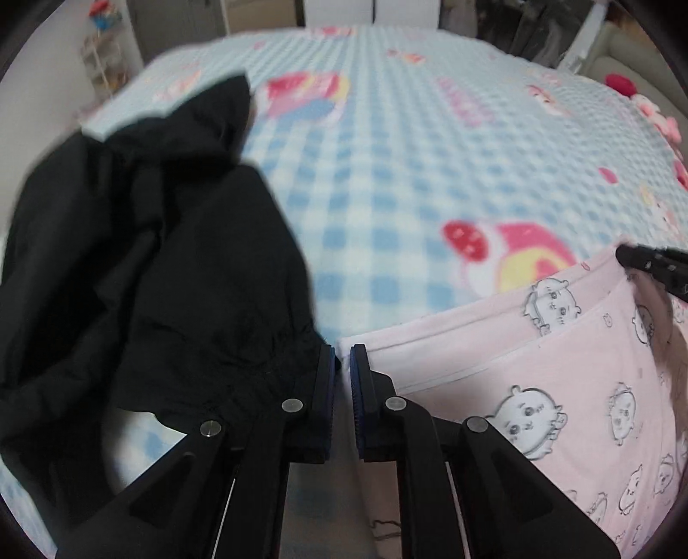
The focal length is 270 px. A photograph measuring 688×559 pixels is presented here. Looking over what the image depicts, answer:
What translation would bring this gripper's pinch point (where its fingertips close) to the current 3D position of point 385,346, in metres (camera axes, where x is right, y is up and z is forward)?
(0.022, 0.007, -0.013)

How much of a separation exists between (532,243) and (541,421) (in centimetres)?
12.0

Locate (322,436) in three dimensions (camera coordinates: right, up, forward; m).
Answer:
(-0.004, -0.044, 0.068)

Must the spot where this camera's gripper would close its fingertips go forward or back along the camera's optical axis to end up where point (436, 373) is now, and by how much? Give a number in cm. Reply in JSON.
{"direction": "back", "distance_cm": 2.0}

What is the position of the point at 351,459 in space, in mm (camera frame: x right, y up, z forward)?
(6, -75, 97)

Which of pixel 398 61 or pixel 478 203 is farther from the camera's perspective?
pixel 398 61

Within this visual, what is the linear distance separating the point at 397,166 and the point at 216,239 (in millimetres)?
141

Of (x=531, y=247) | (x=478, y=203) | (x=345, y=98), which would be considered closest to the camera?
(x=531, y=247)

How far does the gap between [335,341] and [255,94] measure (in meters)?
0.324

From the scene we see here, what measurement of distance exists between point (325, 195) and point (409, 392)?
0.127m

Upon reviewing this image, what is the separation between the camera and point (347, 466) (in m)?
0.096

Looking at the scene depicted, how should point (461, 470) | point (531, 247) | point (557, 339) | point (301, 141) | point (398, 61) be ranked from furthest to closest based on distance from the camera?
1. point (398, 61)
2. point (301, 141)
3. point (531, 247)
4. point (557, 339)
5. point (461, 470)

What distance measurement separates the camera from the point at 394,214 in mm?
158

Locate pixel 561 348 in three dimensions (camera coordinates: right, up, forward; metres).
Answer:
(0.128, -0.036, 0.108)

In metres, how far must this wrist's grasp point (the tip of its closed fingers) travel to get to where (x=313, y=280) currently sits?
0.039

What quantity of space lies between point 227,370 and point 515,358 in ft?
0.462

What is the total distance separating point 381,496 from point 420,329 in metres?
0.082

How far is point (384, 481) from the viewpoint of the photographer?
93 millimetres

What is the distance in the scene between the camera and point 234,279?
0.120 meters

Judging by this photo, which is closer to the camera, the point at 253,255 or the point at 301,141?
the point at 253,255

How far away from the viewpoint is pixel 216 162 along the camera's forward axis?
6.09 inches

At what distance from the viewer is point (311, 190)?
0.168m

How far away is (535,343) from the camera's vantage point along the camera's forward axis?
0.366 feet

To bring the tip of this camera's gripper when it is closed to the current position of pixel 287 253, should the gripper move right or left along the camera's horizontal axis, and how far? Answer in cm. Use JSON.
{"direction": "left", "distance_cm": 2.5}

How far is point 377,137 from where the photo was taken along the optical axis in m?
0.208

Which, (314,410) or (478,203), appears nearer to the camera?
(314,410)

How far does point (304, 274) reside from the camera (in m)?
0.129
